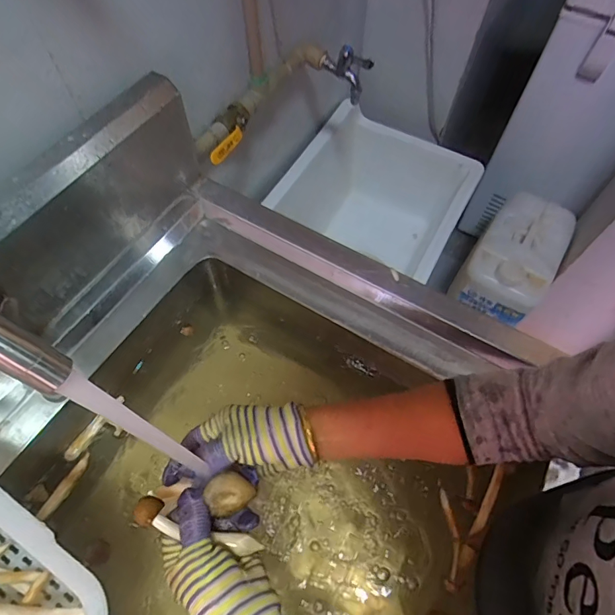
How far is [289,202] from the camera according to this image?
1.318 meters

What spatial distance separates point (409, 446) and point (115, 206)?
0.442 metres

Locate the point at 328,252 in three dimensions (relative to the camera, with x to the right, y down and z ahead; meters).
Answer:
(0.028, -0.074, 0.570)

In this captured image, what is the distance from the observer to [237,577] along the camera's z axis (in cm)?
32.9

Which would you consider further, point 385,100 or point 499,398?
point 385,100

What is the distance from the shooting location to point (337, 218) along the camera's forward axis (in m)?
1.362

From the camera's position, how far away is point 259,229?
59.6 centimetres

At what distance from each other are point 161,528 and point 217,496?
0.050 m

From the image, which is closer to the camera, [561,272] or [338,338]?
[338,338]

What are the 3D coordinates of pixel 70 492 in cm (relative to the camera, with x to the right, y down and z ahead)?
(-28.2, 22.0, 50.8)

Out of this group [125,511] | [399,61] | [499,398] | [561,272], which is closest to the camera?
[499,398]

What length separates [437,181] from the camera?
45.08 inches

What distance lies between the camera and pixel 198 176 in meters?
0.634

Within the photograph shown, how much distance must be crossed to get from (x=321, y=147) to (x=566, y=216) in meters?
0.654

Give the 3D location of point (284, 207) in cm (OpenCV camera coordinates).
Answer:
(-7.1, -31.1, 133.1)

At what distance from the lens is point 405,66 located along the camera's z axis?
1.211m

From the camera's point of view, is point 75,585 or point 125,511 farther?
point 125,511

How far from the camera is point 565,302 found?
1077 mm

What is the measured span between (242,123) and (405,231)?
29.23 inches

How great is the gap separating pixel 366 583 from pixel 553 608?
0.268 meters

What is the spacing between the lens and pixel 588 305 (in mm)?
1062

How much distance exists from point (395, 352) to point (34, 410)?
42.2cm

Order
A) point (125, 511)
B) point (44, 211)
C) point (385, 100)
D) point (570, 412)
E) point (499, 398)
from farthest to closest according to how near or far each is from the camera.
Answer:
point (385, 100)
point (125, 511)
point (44, 211)
point (499, 398)
point (570, 412)
